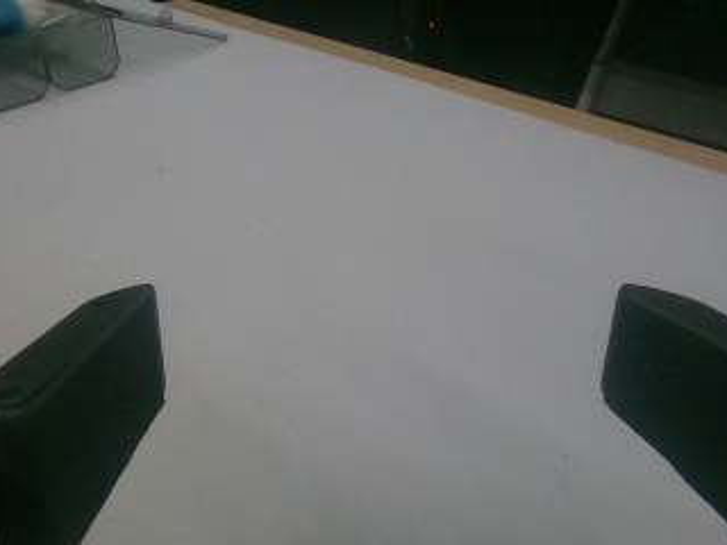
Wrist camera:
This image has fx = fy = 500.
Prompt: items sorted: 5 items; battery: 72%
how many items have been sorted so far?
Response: 5 items

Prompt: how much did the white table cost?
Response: can't tell that from a photo

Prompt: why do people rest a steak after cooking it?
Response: resting lets the juices settle back into the meat so less runs out when you cut it.

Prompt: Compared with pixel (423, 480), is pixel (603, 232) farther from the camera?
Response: yes

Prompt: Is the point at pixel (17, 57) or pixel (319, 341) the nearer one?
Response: pixel (319, 341)

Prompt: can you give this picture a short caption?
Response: open gripper over a white tabletop

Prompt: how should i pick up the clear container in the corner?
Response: grip it gently by its sides and keep it level so anything inside doesn't spill.

